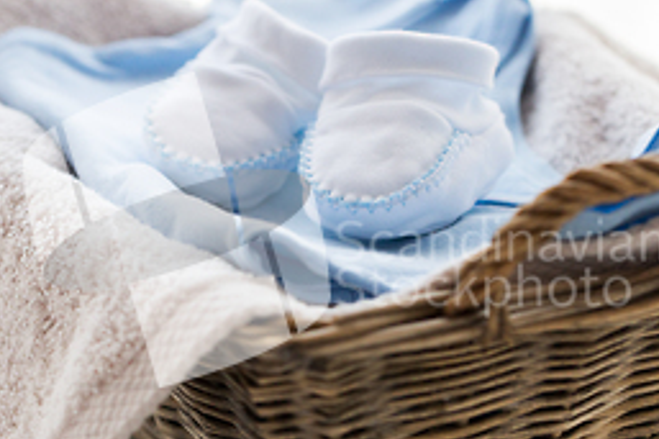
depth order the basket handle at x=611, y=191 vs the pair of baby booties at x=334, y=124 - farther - The pair of baby booties
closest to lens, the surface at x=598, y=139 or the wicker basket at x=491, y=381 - The wicker basket at x=491, y=381
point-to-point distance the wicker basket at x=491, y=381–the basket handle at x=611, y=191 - 8.1 cm
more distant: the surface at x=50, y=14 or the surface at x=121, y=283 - The surface at x=50, y=14
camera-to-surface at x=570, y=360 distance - 61.9 cm
